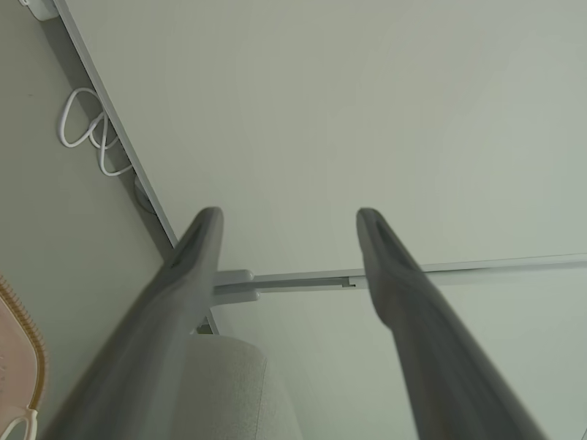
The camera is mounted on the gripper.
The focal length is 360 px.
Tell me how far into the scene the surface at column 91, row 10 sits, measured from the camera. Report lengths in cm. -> 58.6 cm
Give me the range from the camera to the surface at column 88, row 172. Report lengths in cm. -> 73.0 cm
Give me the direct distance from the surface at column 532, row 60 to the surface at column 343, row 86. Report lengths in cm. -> 32.7 cm
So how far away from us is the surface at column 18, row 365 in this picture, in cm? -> 42.1 cm
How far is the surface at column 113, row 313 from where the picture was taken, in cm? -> 77.9 cm
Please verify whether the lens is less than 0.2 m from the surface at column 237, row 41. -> no
